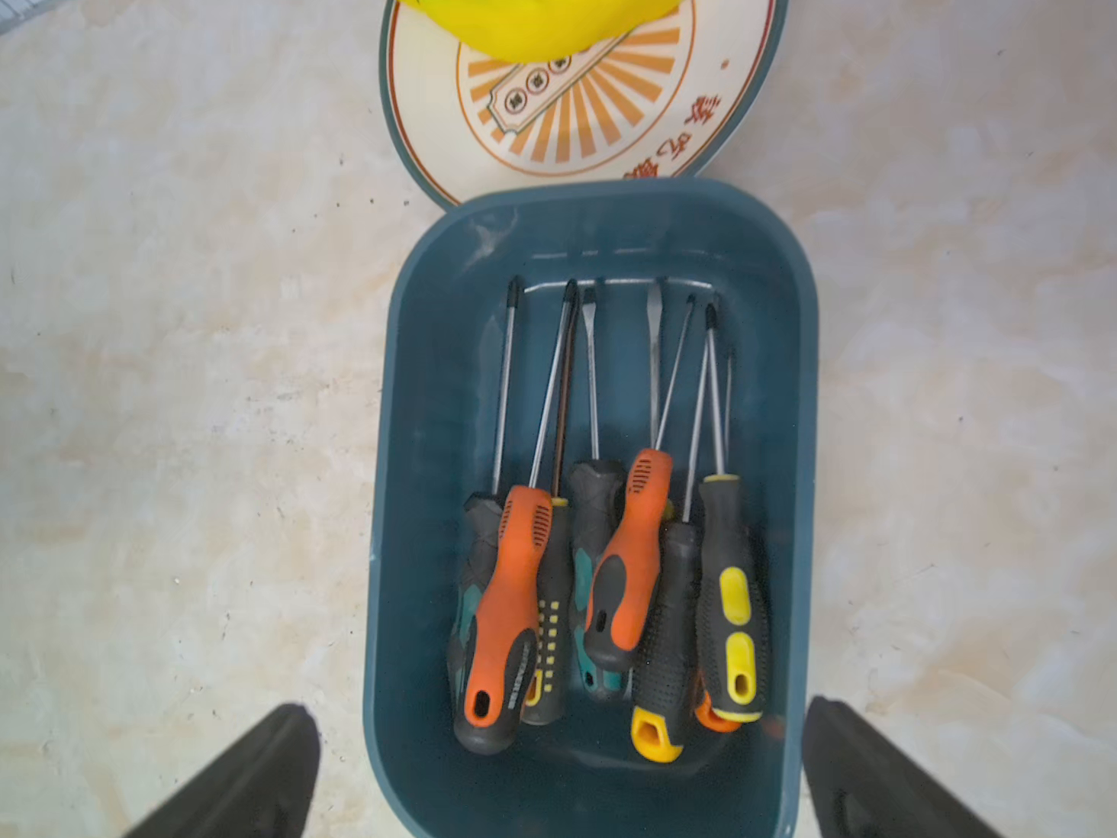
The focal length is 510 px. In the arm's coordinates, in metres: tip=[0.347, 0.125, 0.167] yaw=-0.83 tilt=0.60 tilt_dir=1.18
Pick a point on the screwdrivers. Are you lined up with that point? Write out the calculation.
Screwdrivers: at (632, 558)
Where the gripper would land if lowered vertically: (646, 571)
Offset right in the picture: about -0.006 m
Offset up in the picture: about 0.004 m
Picture right, in the arm's axes = (cos(yaw), sin(yaw)) = (cos(-0.83), sin(-0.83)) = (0.675, -0.738)
Picture up, in the arm's axes = (-sin(yaw), cos(yaw)) = (0.738, 0.675)
Move = offset right * picture right + offset up * picture up = -0.006 * (0.675, -0.738) + 0.004 * (0.738, 0.675) = (-0.001, 0.007) m
Target = tip + move = (0.347, 0.125) + (-0.001, 0.007) = (0.346, 0.132) m
Distance to move = sqrt((-0.001)^2 + 0.007^2) = 0.007 m
Lined up (within 0.02 m)? 0.007 < 0.02, so yes
